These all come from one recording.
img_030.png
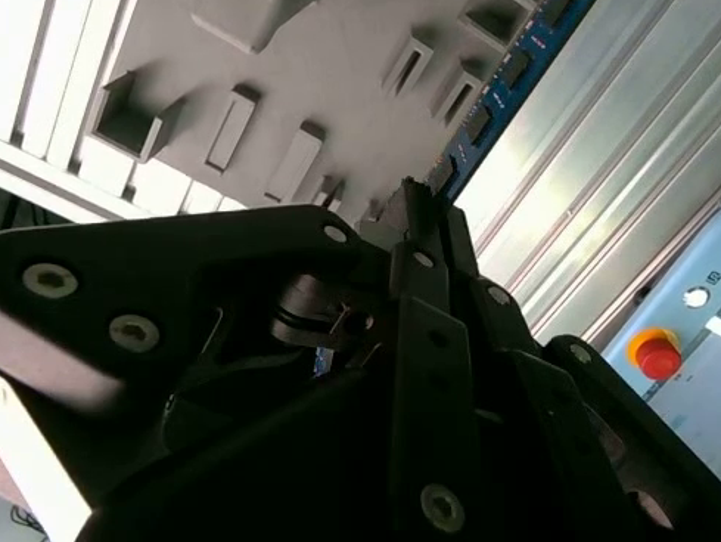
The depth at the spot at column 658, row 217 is 0.404 m.
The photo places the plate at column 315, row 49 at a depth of 0.355 m.
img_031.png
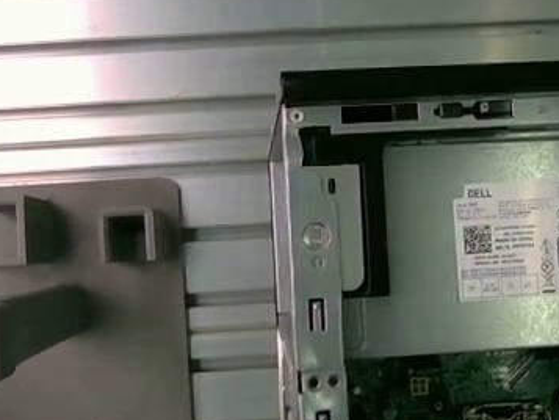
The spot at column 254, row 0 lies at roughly 0.387 m from the camera.
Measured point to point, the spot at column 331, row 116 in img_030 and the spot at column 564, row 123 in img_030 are 0.152 m apart.
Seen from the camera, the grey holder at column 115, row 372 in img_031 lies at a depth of 0.366 m.
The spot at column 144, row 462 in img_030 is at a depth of 0.071 m.
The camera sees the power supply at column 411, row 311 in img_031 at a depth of 0.223 m.
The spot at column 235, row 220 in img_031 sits 0.380 m from the camera.
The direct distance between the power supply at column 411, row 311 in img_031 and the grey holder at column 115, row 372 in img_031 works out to 0.213 m.
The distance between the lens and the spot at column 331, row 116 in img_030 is 0.376 m.
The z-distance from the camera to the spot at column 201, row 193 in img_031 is 0.380 m.
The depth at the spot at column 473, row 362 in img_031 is 0.366 m.
